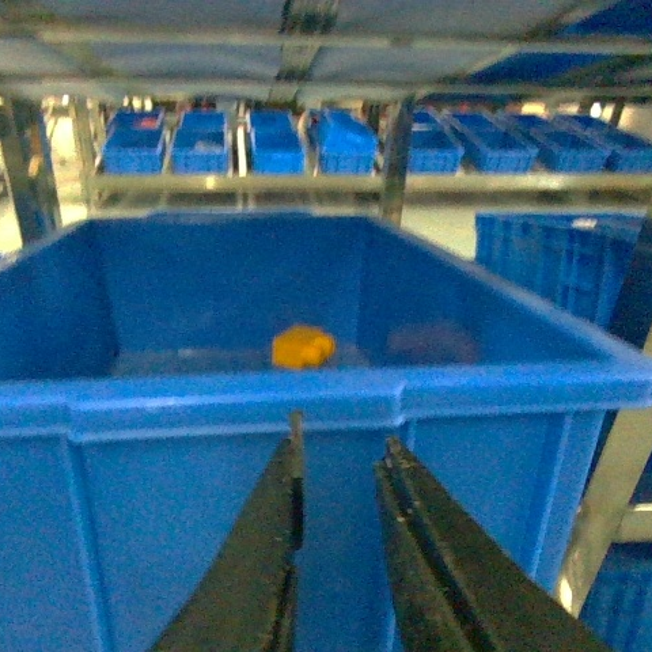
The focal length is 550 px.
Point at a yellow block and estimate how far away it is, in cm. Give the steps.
Position in the image: (303, 345)
Edges: (272, 347), (336, 347)
Span in pixels = 336 - 272 = 64 px
True span ≈ 7.5 cm
Distance from the camera = focal length * true span / span in pixels = 550 * 7.5 / 64 = 64.5 cm
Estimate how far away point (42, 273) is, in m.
0.46
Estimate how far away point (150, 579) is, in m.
0.23
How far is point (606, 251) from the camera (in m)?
0.68
